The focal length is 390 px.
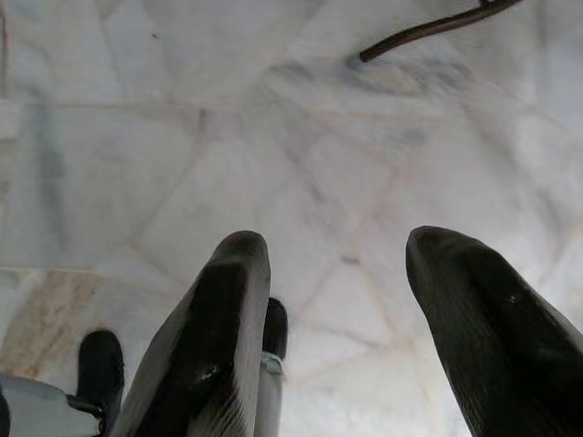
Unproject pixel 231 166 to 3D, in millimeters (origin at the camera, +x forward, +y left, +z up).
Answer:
(707, 108, 93)

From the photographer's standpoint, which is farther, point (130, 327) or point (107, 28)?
point (107, 28)

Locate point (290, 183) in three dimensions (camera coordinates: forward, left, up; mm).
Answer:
(696, 2, 61)

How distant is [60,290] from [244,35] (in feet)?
1.960

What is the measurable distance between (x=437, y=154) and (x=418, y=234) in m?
0.656

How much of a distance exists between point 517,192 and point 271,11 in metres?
0.608

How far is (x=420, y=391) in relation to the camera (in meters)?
0.634

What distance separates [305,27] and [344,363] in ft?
2.145

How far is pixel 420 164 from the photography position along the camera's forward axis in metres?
0.698

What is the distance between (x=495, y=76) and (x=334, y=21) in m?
0.346

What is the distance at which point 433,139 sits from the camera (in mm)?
711

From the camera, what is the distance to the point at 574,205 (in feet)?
2.284

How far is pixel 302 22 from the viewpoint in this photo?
0.805 meters

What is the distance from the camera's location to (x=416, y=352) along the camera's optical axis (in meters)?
0.645

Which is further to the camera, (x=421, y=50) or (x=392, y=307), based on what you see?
(x=421, y=50)

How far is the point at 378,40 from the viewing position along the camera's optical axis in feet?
2.547

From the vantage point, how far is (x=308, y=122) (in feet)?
2.365

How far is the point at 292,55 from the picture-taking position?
2.553 feet

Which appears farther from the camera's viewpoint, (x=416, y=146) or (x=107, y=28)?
(x=107, y=28)

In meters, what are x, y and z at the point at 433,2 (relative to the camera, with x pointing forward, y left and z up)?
(0.805, -0.295, 0.451)

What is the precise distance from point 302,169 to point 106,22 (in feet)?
1.771
